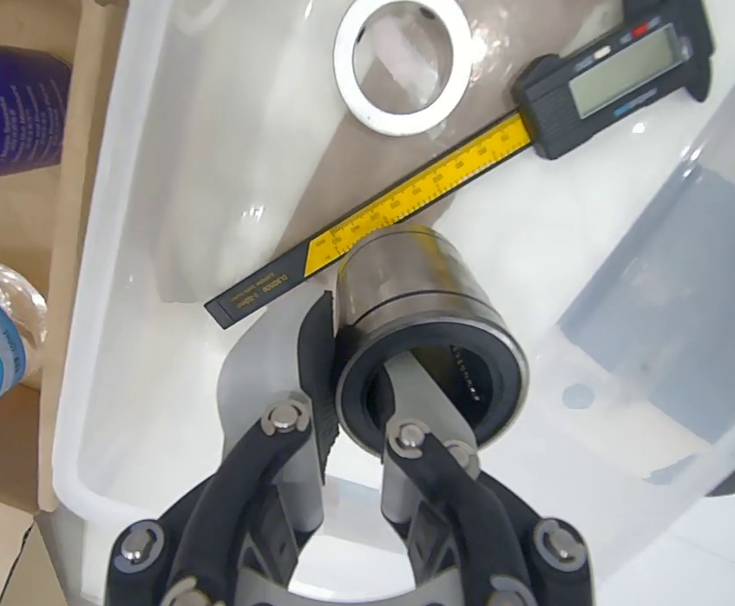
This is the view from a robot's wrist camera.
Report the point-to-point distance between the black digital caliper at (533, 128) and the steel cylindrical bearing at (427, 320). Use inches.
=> ~4.0 inches
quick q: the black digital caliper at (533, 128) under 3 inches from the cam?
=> no
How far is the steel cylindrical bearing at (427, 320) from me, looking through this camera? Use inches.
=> ~4.4 inches
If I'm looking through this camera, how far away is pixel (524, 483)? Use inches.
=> ~10.1 inches
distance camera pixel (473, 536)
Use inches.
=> ~2.7 inches
